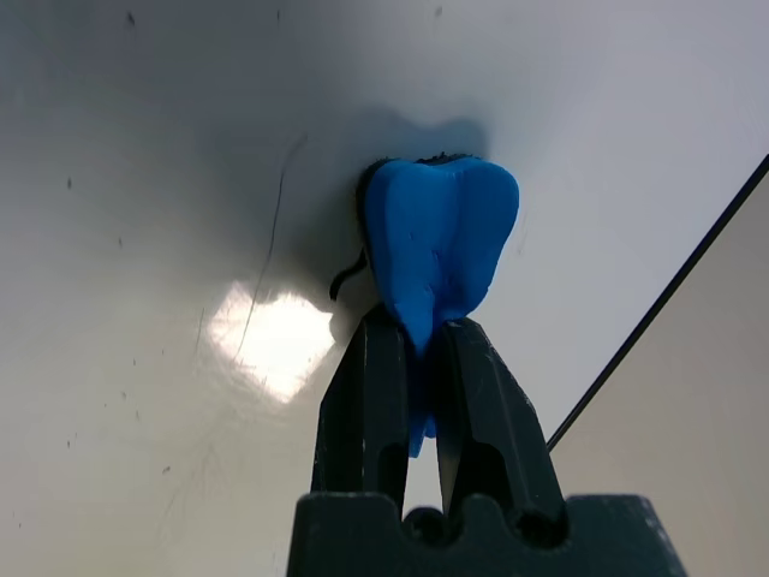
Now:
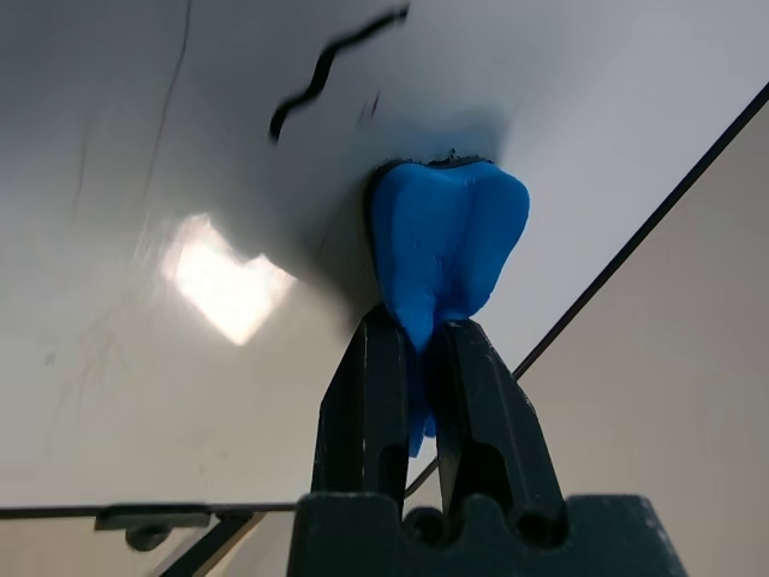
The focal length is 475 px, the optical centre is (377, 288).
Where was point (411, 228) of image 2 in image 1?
moved
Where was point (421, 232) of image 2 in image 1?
moved
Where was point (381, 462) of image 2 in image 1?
on the gripper
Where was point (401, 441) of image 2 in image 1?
on the gripper
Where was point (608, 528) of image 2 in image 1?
on the gripper
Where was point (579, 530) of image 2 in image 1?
on the gripper
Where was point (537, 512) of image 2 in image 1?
on the gripper
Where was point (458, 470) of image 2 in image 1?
on the gripper
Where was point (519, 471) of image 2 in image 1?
on the gripper
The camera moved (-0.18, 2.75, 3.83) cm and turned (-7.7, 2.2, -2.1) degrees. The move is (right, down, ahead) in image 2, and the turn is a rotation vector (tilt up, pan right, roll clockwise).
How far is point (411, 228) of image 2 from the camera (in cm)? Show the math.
In image 1: it moved, so can't triangulate
Depth ≈ 10.2 cm
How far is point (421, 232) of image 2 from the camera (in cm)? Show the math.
In image 1: it moved, so can't triangulate
Depth ≈ 10.2 cm
